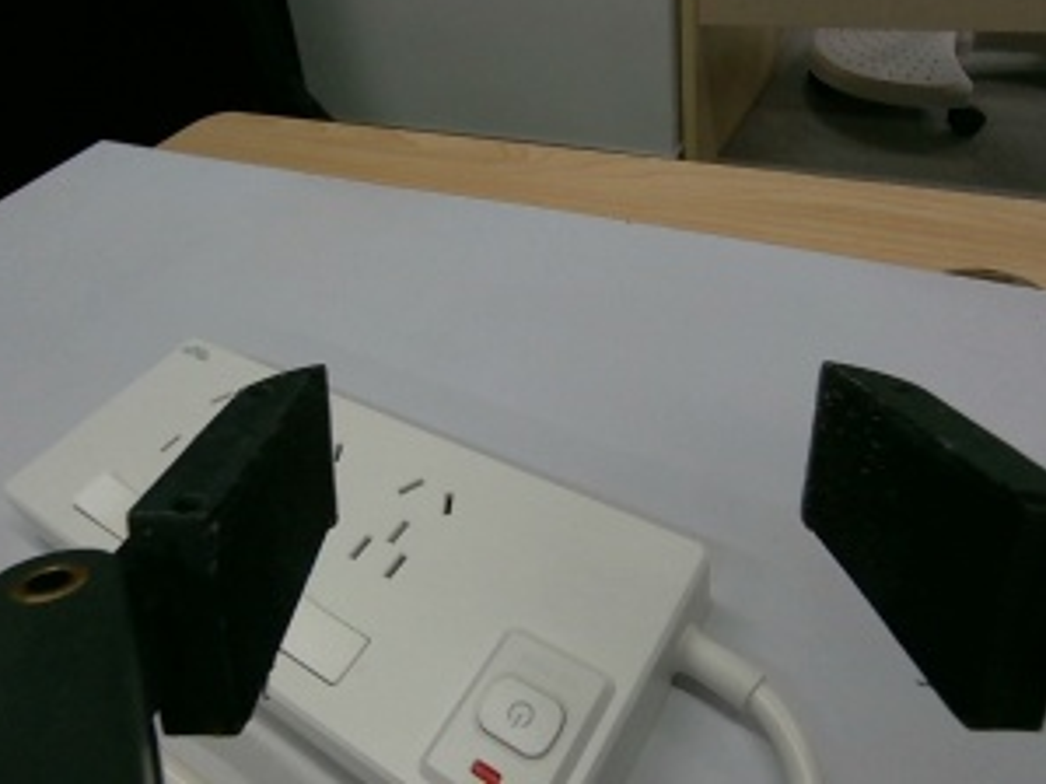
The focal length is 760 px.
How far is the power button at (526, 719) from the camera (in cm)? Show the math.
True size: about 1.8 cm
Edges: (485, 693), (555, 738)
Apparent size = sqrt((555 - 485)^2 + (738 - 693)^2) = 83 px
Depth = focal length * true size / apparent size = 760 * 1.8 / 83 = 16.5 cm
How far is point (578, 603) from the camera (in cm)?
18.4
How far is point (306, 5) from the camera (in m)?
1.564
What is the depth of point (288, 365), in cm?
31.4
